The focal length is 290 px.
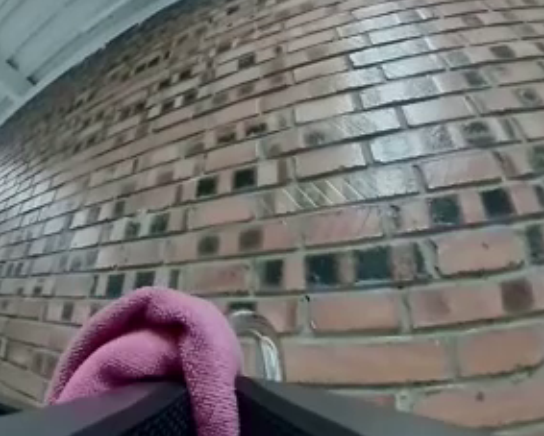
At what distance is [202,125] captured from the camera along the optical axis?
0.624 metres

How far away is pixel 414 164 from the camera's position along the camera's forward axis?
42.4cm

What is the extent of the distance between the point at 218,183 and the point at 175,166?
0.132 m

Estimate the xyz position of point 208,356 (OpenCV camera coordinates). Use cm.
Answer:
(-2.1, 4.8, 9.1)

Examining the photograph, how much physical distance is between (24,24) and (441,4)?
240.3 cm

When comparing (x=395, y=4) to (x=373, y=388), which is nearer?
(x=373, y=388)

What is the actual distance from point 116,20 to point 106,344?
1.848 m

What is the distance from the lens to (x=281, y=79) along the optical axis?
60.8cm

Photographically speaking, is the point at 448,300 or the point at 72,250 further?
the point at 72,250

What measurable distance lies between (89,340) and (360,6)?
2.822 feet

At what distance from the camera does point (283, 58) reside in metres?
0.642

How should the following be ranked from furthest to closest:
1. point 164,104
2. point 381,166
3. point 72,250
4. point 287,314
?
point 164,104, point 72,250, point 381,166, point 287,314

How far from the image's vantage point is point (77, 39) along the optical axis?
1584mm

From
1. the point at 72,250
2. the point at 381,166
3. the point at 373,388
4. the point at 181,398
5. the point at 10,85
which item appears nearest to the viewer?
the point at 181,398

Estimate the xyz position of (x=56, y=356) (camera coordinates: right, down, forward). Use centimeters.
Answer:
(-44.8, 29.6, 47.0)

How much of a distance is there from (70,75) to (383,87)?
1600 mm

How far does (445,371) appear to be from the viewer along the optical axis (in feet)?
0.971

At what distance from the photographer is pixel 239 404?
0.089 metres

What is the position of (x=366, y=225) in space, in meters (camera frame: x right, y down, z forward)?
(0.133, 0.010, 0.407)

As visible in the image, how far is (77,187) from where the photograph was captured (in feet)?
2.320

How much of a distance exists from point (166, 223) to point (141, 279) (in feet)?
0.384

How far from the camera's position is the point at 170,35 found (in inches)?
37.62

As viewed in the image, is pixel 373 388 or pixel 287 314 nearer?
pixel 373 388
